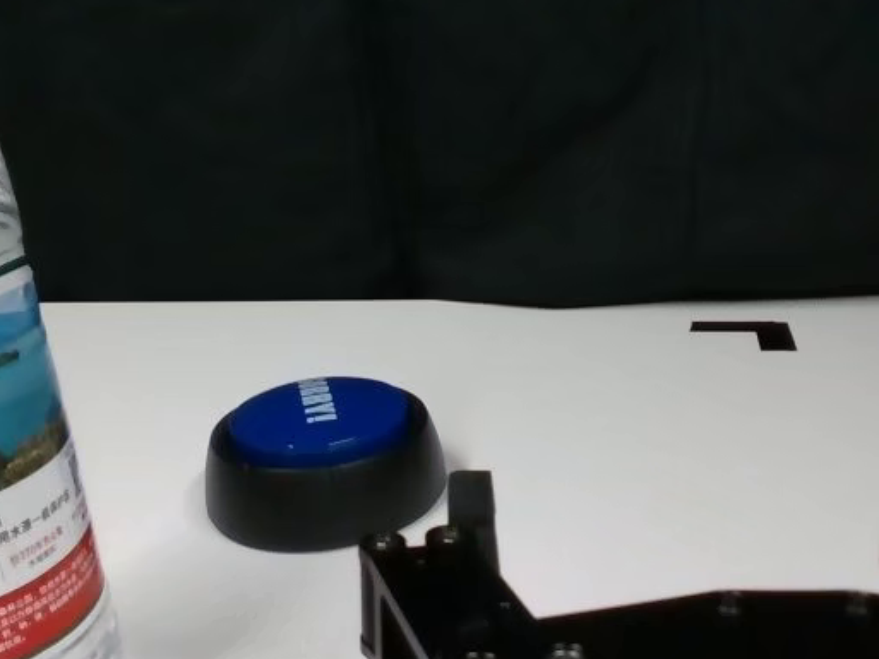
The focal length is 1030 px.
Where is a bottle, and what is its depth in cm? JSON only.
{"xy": [0, 642], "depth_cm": 23.8}
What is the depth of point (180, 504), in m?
0.387
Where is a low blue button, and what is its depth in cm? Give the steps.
Pixel: (328, 420)
Edges: (230, 431), (408, 414)
Apparent size = √((408 - 230)² + (431 - 414)²) = 179 px
Real size ≈ 6.2 cm
Depth = focal length · real size / apparent size = 1030 · 6.2 / 179 = 35.7 cm
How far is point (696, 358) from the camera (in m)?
0.486
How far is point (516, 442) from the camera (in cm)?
41.6
